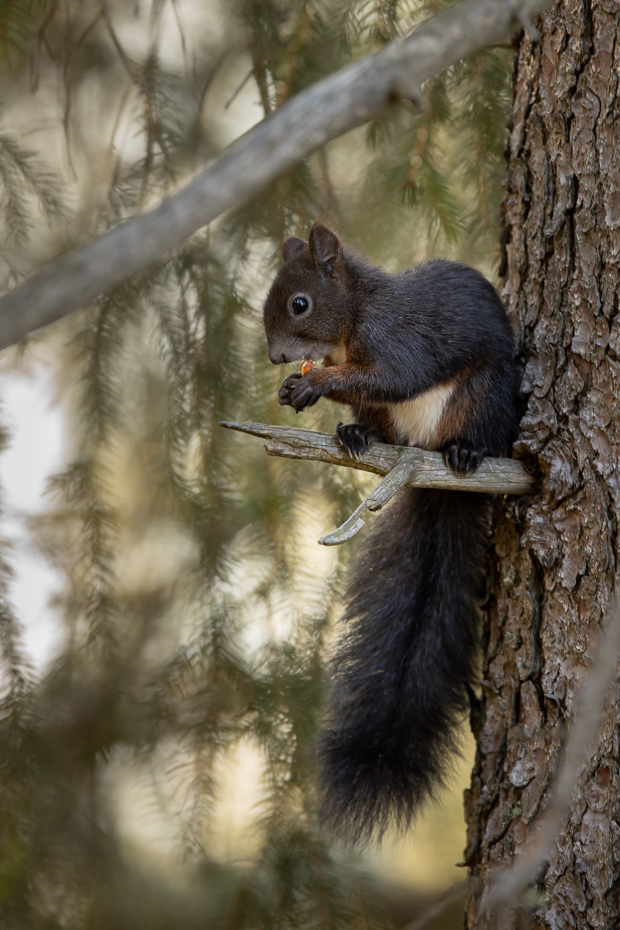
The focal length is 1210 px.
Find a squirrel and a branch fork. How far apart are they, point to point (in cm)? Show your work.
Squirrel: at (421, 537), depth ≈ 65.0 cm
Branch fork: at (387, 465), depth ≈ 56.7 cm
Offset across the image ≈ 4.6 cm
Depth offset = 65.0 - 56.7 = 8.3 cm
Straight-line distance = √(offset across the image² + depth offset²) = √(4.6² + 8.3²) = 9.5 cm
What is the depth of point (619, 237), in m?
0.58
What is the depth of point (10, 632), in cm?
64.4
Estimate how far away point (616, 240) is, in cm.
58.1
